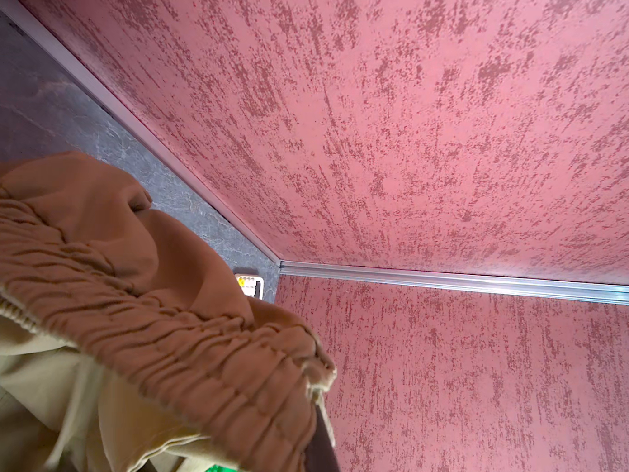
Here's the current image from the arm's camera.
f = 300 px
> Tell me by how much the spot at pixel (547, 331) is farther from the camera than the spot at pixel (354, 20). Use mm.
496
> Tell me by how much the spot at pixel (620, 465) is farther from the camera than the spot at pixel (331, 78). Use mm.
323
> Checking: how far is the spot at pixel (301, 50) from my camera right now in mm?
303
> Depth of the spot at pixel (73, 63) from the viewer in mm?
338
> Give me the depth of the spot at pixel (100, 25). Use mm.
310
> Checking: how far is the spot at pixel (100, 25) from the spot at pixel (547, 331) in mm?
1000
